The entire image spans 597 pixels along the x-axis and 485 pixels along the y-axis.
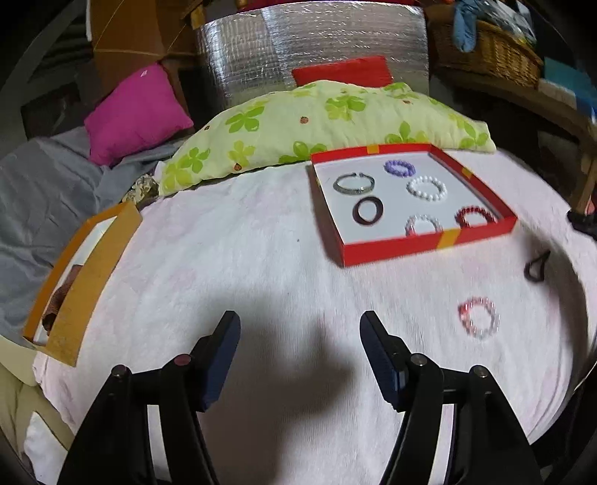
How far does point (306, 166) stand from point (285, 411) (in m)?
0.412

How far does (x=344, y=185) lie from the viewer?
0.345 meters

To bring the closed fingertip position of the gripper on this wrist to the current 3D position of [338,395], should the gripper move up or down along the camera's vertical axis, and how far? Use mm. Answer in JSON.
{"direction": "down", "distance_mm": 74}

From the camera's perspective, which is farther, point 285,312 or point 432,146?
point 432,146

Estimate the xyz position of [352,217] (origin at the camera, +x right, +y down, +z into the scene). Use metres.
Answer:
(0.071, -0.051, 0.288)

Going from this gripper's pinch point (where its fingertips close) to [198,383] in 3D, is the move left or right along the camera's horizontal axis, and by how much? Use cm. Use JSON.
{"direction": "left", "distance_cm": 3.4}

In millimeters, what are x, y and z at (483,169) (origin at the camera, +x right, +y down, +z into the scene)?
(412, -194, 358)

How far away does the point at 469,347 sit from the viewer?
0.492ft

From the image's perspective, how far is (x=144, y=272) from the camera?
293 millimetres

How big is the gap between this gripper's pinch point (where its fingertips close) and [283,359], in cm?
7.5

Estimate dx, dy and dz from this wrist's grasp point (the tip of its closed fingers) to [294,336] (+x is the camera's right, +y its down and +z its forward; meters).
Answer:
(-0.003, 0.036, 0.065)

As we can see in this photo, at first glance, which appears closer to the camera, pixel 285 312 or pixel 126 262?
pixel 285 312

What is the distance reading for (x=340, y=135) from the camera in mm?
424

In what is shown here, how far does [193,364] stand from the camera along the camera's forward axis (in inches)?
2.80

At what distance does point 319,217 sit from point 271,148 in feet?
0.750

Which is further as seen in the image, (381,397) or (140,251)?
(140,251)

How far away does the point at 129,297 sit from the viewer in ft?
0.865

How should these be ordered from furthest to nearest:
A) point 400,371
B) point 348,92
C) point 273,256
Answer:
1. point 348,92
2. point 273,256
3. point 400,371

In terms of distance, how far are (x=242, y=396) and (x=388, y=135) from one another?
1.692 feet

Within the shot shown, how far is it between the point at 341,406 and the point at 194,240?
29.1 centimetres

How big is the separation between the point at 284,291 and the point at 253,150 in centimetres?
33.8

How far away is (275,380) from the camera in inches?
6.67

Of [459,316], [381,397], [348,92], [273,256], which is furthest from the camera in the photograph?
[348,92]

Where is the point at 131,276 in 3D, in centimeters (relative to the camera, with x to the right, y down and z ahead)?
(-26.8, 3.2, 29.7)

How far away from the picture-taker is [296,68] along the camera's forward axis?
740 millimetres

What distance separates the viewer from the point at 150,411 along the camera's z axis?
15.2 centimetres

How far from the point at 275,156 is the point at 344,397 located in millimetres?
440
